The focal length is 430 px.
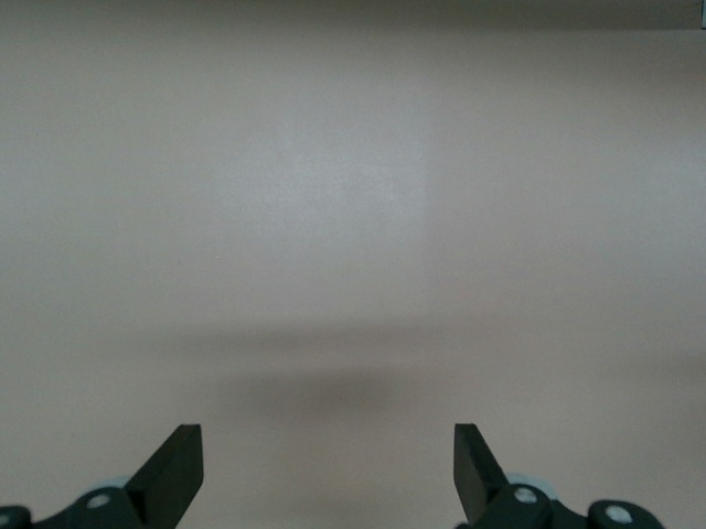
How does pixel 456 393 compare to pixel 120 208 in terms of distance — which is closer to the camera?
pixel 120 208

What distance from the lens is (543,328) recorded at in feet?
1.942

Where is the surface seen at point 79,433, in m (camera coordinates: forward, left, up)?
(0.549, 0.358, -0.213)

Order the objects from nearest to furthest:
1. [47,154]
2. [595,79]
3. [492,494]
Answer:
[492,494]
[47,154]
[595,79]

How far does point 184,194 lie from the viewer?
54.6cm

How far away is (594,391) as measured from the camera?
0.602 m

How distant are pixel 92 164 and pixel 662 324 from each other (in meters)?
0.803

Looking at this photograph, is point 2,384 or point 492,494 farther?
point 2,384

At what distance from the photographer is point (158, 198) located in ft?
1.782

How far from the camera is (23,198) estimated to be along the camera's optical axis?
20.87 inches

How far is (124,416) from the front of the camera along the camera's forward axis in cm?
55.2

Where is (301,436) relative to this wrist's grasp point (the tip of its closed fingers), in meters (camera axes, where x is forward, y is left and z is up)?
(0.407, 0.063, -0.163)

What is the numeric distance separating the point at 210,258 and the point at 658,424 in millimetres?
672

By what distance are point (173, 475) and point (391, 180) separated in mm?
484

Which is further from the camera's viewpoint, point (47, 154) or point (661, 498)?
point (661, 498)

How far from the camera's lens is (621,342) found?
0.602 meters

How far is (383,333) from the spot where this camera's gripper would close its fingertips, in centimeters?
41.3

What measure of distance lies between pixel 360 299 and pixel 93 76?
1.438ft

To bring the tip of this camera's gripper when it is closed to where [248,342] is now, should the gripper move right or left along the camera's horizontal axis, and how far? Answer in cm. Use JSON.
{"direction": "left", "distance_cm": 13.1}

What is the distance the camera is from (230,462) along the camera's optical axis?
56.6 cm

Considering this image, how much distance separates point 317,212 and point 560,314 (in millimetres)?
365

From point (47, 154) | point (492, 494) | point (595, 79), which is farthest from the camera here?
point (595, 79)

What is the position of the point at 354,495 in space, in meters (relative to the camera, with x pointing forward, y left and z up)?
(0.581, 0.002, -0.309)

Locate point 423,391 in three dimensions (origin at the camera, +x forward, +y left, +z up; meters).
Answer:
(0.582, -0.091, -0.167)

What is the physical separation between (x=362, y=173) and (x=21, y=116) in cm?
42.9

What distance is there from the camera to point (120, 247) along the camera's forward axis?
0.542 m

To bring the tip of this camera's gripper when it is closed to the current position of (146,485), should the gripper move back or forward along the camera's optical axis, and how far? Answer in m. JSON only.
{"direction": "back", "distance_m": 0.050}
